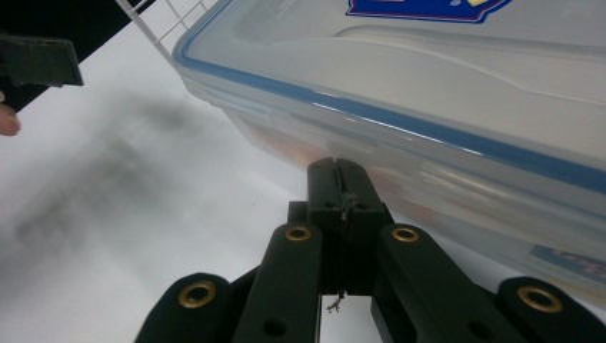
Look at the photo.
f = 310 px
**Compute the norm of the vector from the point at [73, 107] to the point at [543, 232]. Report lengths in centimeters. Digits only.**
40.1

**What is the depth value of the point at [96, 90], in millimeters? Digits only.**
332

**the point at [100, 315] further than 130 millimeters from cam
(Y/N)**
Y.

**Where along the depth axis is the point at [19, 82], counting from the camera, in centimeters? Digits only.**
17.1

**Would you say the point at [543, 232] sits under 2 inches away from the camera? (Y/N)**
N.

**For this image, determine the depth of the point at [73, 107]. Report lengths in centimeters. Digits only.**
32.7

